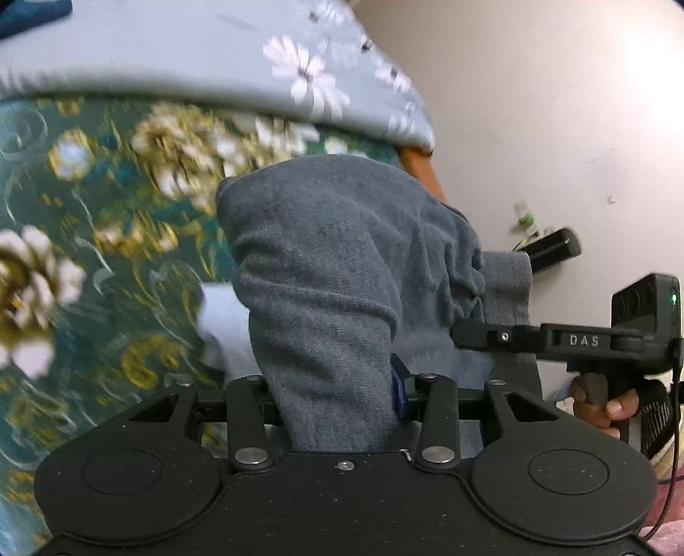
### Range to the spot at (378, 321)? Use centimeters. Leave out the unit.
11.5

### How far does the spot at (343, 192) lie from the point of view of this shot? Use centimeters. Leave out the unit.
12.7

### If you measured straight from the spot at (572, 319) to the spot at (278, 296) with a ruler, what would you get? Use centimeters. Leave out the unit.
166.4

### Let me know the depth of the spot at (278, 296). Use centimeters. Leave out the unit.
11.1

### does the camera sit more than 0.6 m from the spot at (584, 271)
yes

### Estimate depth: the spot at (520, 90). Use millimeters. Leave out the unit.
1345

